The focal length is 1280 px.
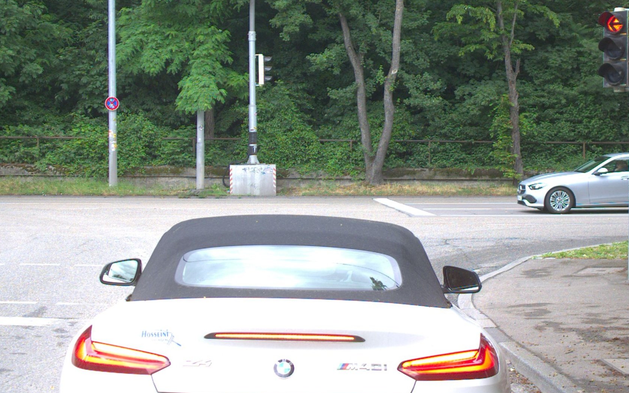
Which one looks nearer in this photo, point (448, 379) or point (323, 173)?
point (448, 379)

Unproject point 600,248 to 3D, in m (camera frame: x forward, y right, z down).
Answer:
(19.82, 4.42, 0.80)

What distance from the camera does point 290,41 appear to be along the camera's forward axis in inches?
1750

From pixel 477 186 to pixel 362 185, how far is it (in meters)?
3.66

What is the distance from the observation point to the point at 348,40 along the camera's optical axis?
40554 mm

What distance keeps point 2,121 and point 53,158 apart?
211 cm

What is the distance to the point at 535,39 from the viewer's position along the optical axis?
139ft

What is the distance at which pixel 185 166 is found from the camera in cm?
4081

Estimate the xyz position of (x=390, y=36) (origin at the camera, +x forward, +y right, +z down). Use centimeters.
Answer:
(4109, 242, -510)

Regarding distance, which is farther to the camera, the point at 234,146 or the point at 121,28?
the point at 234,146

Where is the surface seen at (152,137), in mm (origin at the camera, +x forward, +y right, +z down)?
(41001, -5165, -1859)

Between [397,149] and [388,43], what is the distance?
3.36 metres

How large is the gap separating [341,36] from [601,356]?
1262 inches

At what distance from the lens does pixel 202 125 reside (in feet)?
135

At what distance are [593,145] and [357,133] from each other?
763 cm

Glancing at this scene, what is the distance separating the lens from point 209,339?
15.3 ft

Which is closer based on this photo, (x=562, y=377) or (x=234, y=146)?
(x=562, y=377)

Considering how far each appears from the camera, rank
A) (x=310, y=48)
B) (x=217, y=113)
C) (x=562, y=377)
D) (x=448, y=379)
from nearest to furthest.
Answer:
(x=448, y=379) → (x=562, y=377) → (x=217, y=113) → (x=310, y=48)

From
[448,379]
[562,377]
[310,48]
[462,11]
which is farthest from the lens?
[310,48]

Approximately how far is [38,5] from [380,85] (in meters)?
11.1

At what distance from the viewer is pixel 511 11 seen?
3973 cm

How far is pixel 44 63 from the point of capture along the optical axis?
136 feet

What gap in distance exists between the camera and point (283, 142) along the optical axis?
41118 millimetres
